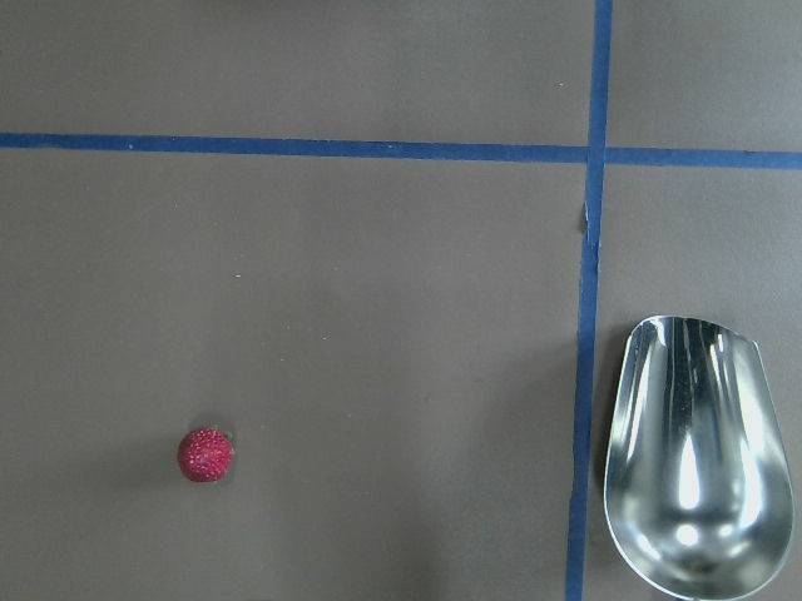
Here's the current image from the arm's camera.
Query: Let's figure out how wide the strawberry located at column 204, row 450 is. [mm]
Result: roughly 31 millimeters
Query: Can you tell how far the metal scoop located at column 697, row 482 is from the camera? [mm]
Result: roughly 327 millimeters
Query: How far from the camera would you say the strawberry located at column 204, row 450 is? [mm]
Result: roughly 336 millimeters
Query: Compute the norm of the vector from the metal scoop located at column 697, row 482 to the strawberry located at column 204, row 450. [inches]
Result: roughly 11.1 inches
